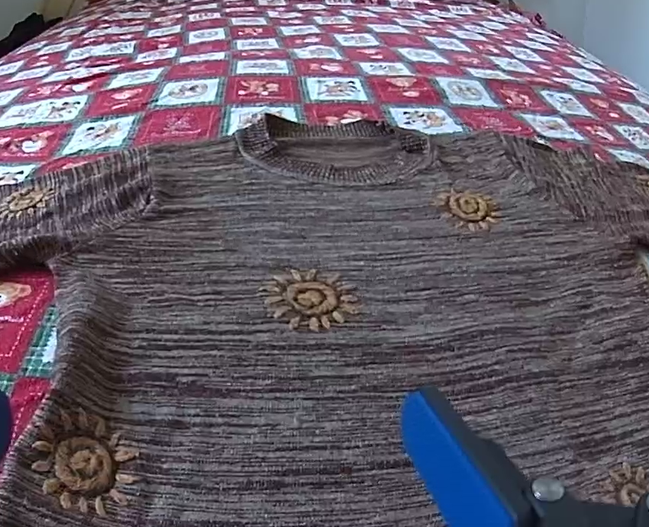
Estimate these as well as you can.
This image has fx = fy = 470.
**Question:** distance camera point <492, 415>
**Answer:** ~222 mm

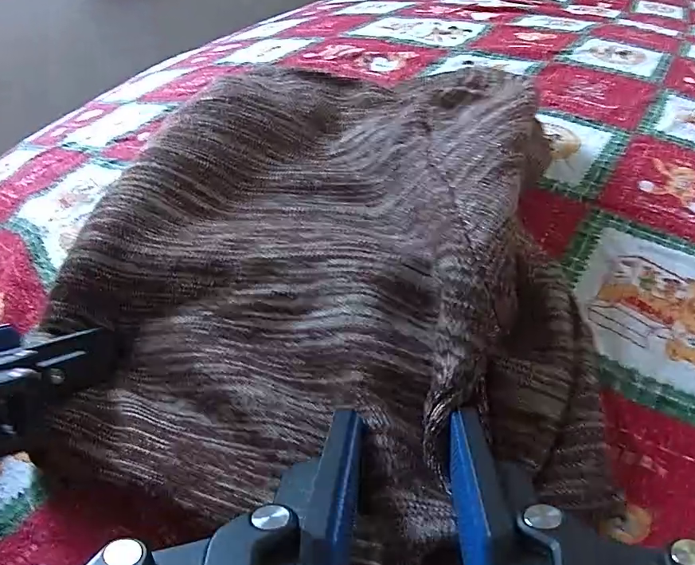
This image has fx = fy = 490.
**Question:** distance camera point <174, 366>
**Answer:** ~146 mm

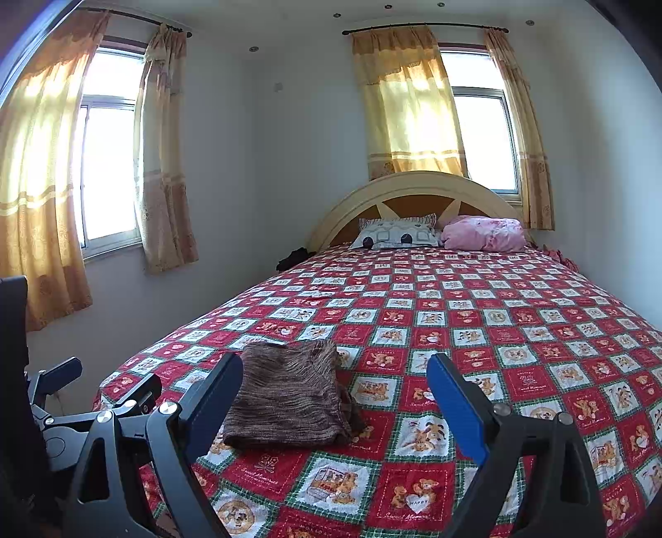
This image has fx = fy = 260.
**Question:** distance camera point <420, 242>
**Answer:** ~1572 mm

